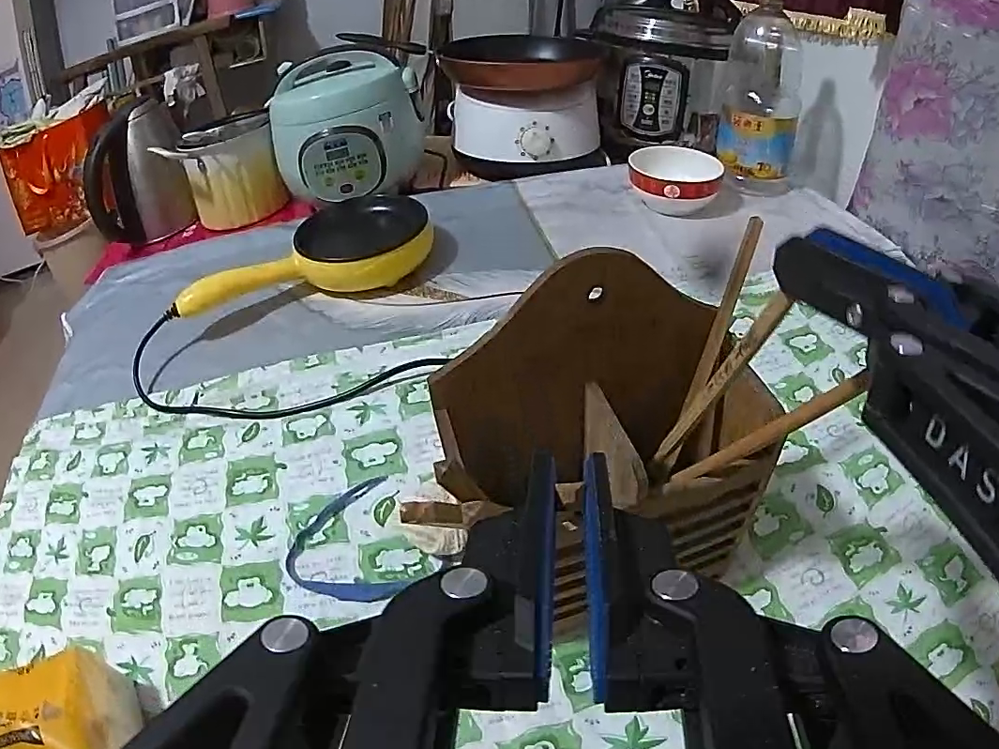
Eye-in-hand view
Q: Suppose the white bowl seen at (678, 180) doesn't move. Would the brown slatted wooden utensil holder seen at (600, 320) have to travel farther from the camera or closer to the camera to reach it?
A: farther
Q: If the robot picked up the bottle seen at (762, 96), would it need to carry it left or right to reach the brown slatted wooden utensil holder seen at (600, 320)?
A: left
Q: With respect to the camera, is the brown slatted wooden utensil holder seen at (600, 320) moved farther or closer when it's brought to the bottle?
A: farther
